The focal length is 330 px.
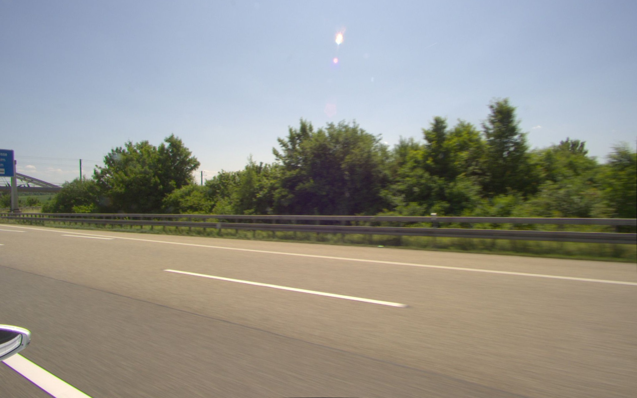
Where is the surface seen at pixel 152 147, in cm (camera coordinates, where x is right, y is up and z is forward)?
(-1648, 549, 3220)

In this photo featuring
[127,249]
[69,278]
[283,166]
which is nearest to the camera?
[69,278]

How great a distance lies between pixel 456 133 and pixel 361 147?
7.20 metres

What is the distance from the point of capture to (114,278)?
24.1 ft

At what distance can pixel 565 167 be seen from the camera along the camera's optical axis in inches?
699

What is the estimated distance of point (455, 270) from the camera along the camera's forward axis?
825cm

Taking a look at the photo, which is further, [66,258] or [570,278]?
[66,258]

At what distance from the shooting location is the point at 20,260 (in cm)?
982

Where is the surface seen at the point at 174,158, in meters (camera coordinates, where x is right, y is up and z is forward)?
(-13.06, 4.03, 29.51)

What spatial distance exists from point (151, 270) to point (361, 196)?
11.9 metres

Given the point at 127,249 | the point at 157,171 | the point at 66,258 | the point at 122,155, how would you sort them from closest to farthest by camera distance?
the point at 66,258 < the point at 127,249 < the point at 157,171 < the point at 122,155

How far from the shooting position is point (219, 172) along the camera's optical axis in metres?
27.1

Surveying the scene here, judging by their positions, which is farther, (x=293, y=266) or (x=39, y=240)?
(x=39, y=240)

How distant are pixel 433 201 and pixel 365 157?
423 centimetres

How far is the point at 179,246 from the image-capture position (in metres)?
13.7

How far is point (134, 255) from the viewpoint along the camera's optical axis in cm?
1081

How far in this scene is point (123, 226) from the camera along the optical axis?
80.7ft

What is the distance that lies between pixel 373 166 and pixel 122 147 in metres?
28.0

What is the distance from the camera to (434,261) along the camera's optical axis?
9.71 metres

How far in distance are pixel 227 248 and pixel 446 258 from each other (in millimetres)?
7958

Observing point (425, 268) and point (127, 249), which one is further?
point (127, 249)

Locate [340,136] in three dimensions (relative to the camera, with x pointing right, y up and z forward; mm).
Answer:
(1260, 3922, 19372)

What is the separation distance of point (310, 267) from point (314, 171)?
1133 centimetres
